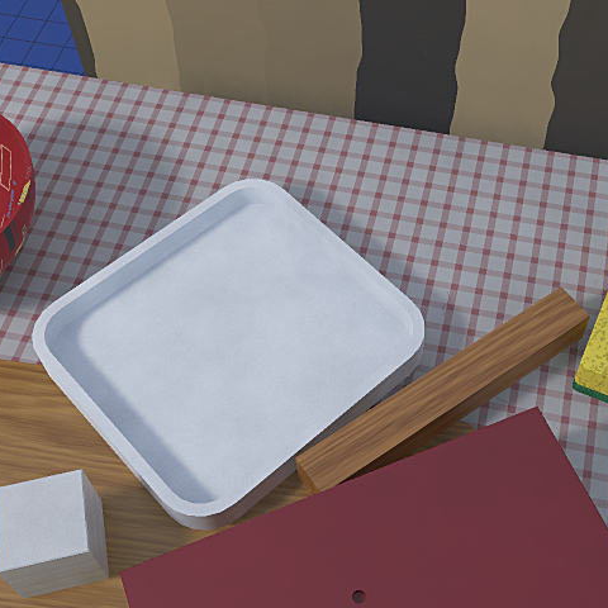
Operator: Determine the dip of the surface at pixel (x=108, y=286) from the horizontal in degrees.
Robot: 89°
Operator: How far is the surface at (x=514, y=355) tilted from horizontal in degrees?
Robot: 1°
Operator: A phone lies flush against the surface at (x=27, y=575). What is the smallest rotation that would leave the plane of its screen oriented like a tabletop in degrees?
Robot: 90°
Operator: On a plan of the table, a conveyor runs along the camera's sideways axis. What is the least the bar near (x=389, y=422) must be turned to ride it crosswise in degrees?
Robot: 61°
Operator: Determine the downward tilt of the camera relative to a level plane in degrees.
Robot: 57°
